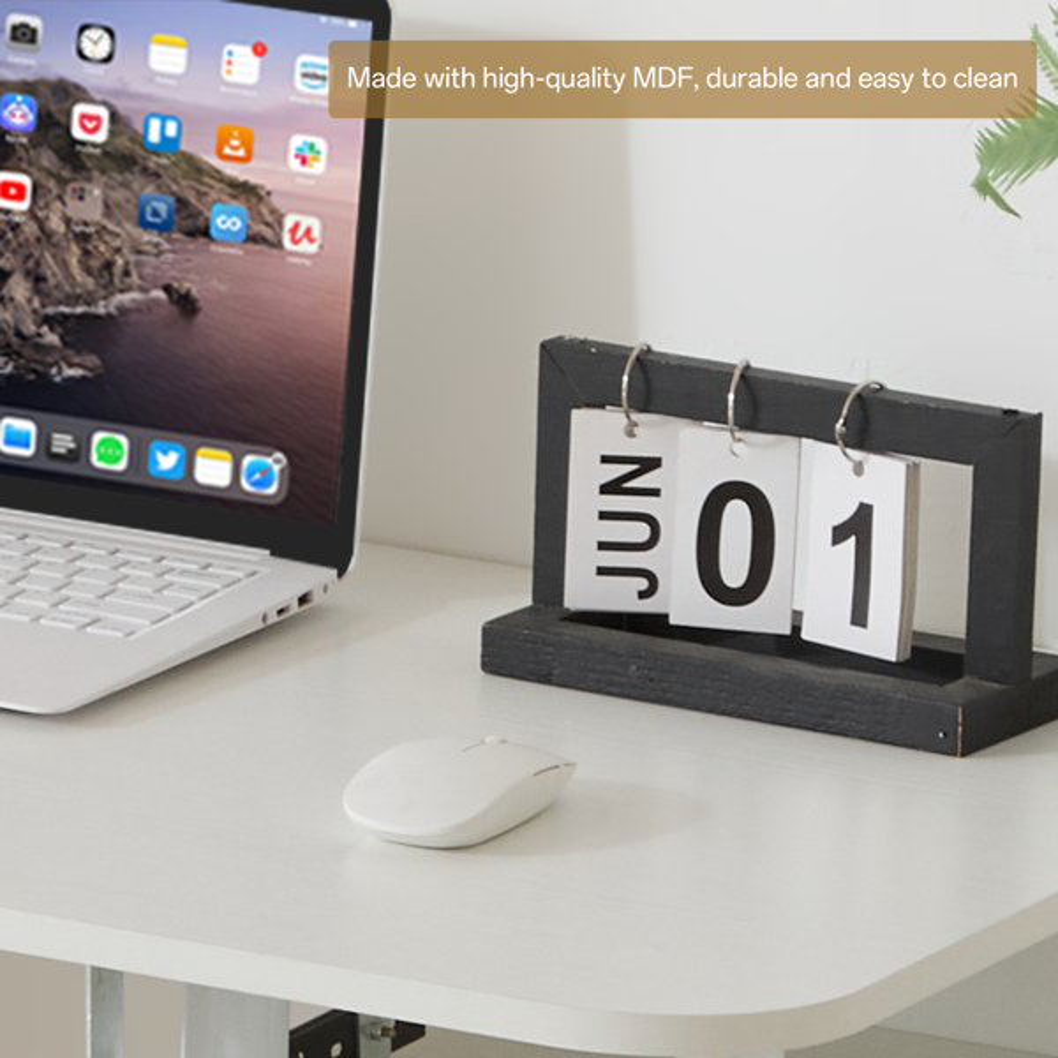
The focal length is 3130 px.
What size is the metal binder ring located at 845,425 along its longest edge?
4 cm
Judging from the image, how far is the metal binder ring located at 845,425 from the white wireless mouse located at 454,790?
32 cm
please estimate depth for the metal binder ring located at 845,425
151 cm
